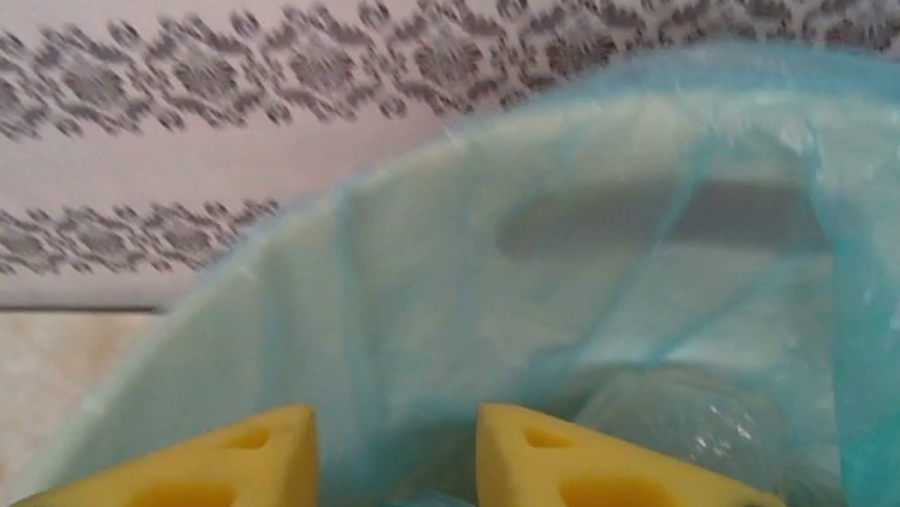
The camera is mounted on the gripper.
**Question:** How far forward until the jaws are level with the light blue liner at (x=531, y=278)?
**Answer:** 3.6 in

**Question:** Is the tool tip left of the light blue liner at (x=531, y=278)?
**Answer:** Yes

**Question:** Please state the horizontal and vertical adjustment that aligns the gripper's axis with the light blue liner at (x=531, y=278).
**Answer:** Right by 1.5 in, down by 1.4 in

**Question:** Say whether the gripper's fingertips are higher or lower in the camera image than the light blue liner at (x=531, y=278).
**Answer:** Lower

